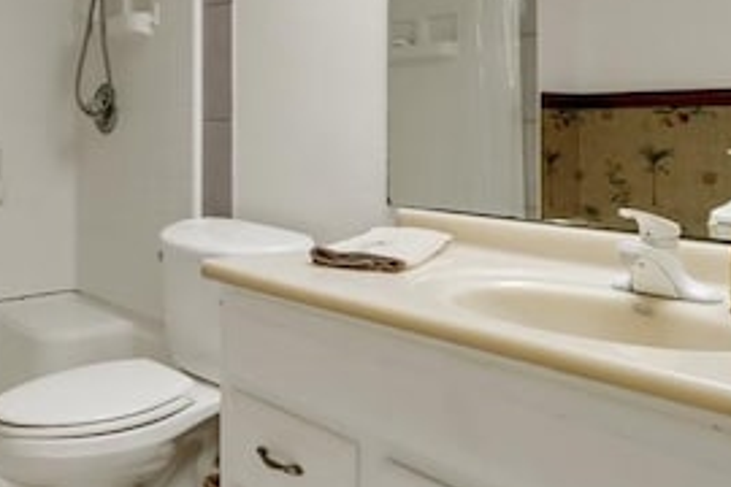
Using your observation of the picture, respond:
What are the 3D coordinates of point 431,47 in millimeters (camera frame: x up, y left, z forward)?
(403, -126, 1643)

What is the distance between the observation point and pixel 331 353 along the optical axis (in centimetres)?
117

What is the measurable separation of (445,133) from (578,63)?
0.99ft

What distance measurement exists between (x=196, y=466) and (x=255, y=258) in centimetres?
72

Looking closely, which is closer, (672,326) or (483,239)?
(672,326)

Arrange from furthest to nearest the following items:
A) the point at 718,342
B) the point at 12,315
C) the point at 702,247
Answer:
the point at 12,315 → the point at 702,247 → the point at 718,342

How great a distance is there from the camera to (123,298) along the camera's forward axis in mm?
2465

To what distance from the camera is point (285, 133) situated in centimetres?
190

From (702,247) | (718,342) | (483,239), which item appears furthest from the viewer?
(483,239)

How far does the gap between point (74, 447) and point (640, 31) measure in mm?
1276

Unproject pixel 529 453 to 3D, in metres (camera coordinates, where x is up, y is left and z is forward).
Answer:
(-0.23, -0.17, 0.96)

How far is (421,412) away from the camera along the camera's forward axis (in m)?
1.06

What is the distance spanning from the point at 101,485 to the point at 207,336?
0.39m

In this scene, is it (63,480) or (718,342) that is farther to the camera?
(63,480)

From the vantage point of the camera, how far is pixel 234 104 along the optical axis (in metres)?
2.03

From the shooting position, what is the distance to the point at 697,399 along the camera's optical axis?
79 cm

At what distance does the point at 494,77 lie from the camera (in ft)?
5.19

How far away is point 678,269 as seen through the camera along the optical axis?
1.20m

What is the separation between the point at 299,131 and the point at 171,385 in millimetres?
653

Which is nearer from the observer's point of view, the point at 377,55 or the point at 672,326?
the point at 672,326

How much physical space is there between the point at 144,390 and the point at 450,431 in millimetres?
890

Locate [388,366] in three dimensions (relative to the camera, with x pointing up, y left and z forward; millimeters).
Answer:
(-159, -22, 1092)

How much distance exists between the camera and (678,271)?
1.20 meters
